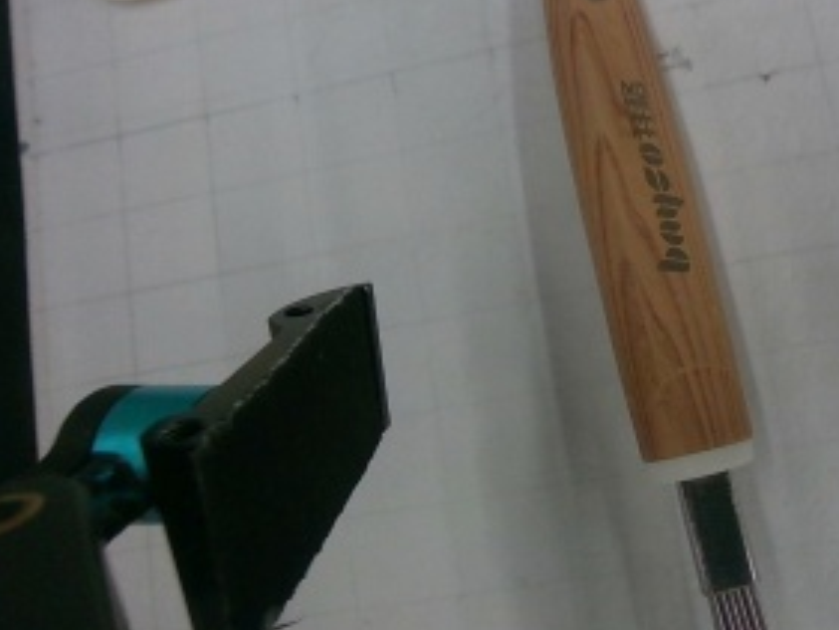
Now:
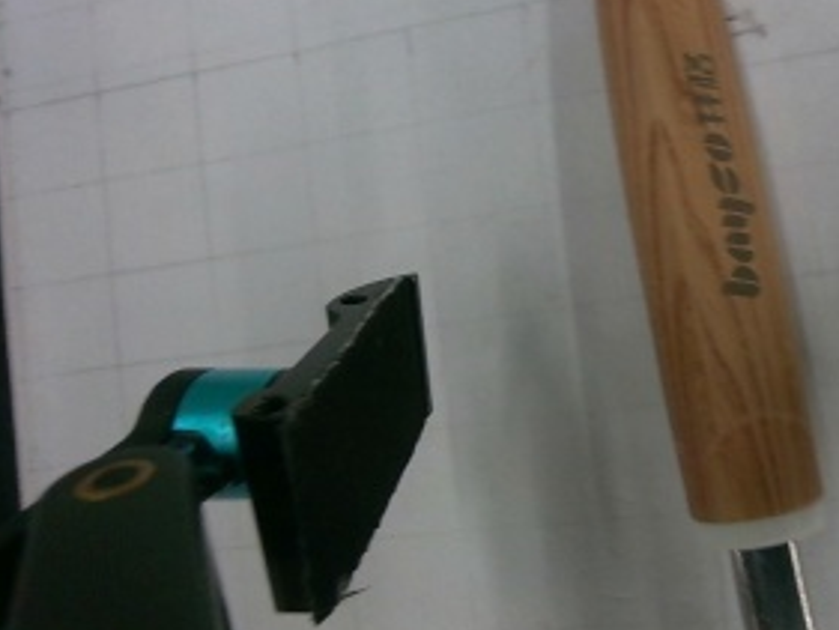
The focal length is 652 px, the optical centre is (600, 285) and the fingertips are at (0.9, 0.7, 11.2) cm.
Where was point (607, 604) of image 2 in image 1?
[579, 559]
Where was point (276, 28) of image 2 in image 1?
[278, 75]
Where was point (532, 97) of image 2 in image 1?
[500, 124]
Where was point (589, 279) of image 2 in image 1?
[554, 274]
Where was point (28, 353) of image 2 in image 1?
[50, 367]
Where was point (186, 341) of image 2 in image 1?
[197, 349]
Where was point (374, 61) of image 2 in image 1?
[364, 100]
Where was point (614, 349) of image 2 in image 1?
[577, 333]
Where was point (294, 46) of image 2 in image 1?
[294, 90]
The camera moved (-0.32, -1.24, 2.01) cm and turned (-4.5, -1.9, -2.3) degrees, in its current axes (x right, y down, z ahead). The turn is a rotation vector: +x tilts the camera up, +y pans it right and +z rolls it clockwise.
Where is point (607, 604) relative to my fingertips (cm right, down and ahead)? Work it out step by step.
Match in image 1: (579, 559)
Lens distortion: small
Corrected for the turn = (579, 559) rotated by (4.5, 1.9, 2.3) degrees = (591, 500)
Parallax in y = 500 − 604 = -104 px
Pixels from centre = 500 − 285 = 215 px
Depth = (focal length × move down − pixels from centre × move ahead) / parallax = (652 × (-1.24) − 215 × 2.01) / (-104) = (-808.48 − 432.15) / (-104) = -1240.63 / (-104) = 11.9 cm
Right of the camera = (x − centre x) × depth / focal length = (607 − 600) × 11.9 / 652 = 0.1 cm
Down from the camera = (y − centre y) × depth / focal length = (604 − 285) × 11.9 / 652 = 5.8 cm
From the fingertips = (right, down, depth) − fingertips = (0.1, 5.8, 11.9) − (0.9, 0.7, 11.2) = (-0.8, 5.1, 0.7) cm
Between the fingers? no
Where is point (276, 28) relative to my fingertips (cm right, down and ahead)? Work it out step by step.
Match in image 1: (278, 75)
Lens distortion: small
Corrected for the turn = (278, 75) rotated by (4.5, 1.9, 2.3) degrees = (305, 8)
Parallax in x = 305 − 276 = 29 px
Pixels from centre = 305 − 600 = -295 px
Depth = (focal length × move right − pixels from centre × move ahead) / parallax = (652 × (-0.32) − (-295) × 2.01) / 29 = (-208.64 − (-592.95)) / 29 = 384.31 / 29 = 13.3 cm
Right of the camera = (x − centre x) × depth / focal length = (276 − 600) × 13.3 / 652 = -6.6 cm
Down from the camera = (y − centre y) × depth / focal length = (28 − 285) × 13.3 / 652 = -5.2 cm
From the fingertips = (right, down, depth) − fingertips = (-6.6, -5.2, 13.3) − (0.9, 0.7, 11.2) = (-7.5, -5.9, 2.1) cm
Between the fingers? no
